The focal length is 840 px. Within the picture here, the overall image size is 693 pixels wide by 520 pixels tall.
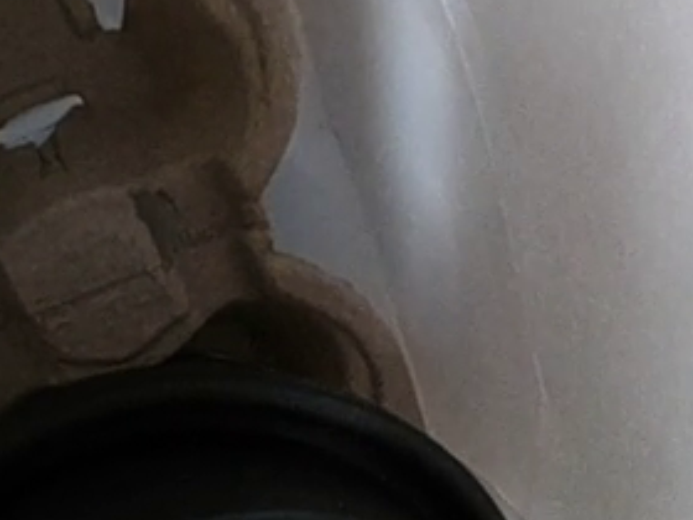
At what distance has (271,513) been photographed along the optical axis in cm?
7.2

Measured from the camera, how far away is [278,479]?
77mm

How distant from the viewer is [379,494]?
82 millimetres

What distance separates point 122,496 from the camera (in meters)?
0.07

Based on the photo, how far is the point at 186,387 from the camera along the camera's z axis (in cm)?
8.3
